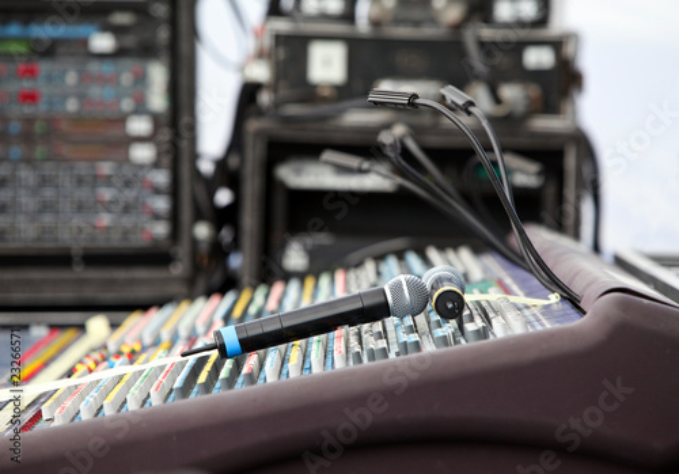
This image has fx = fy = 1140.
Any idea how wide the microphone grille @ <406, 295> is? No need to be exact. 5 cm
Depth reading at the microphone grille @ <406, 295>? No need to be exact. 120 cm
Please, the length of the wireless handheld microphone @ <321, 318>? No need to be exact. 26 cm
